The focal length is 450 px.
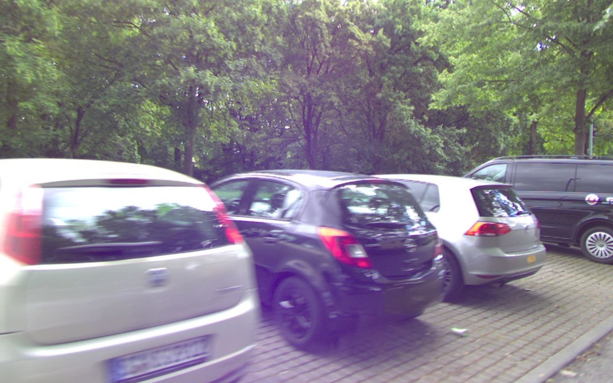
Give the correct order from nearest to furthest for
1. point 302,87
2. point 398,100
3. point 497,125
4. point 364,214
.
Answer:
1. point 364,214
2. point 302,87
3. point 398,100
4. point 497,125

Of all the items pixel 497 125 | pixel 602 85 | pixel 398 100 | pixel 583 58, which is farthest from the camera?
pixel 497 125

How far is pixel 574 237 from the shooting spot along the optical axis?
9212 mm

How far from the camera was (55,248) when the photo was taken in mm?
3920

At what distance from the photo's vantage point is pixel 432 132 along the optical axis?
2390 cm

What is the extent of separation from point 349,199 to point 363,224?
41 cm

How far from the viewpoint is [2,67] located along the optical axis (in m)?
15.3

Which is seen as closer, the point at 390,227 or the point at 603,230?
the point at 390,227

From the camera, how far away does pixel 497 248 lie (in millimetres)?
5322

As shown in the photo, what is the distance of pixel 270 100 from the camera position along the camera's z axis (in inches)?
1000

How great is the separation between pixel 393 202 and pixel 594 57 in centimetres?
1150

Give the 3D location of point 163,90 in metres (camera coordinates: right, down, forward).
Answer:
(-6.74, -4.59, 20.68)

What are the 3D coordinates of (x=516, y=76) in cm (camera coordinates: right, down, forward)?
(583, -311, 1318)

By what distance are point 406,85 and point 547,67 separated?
38.1 ft

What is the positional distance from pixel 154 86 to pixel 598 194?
1514 cm

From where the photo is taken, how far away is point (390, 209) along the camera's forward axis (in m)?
4.92

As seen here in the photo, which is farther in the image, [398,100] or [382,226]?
[398,100]

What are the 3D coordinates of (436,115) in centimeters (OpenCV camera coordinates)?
(755, -434, 2722)

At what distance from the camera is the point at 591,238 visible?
888 cm

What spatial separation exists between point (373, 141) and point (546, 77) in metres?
11.2

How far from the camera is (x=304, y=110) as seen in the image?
939 inches

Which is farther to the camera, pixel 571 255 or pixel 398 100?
pixel 398 100

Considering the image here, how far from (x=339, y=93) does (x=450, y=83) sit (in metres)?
10.8
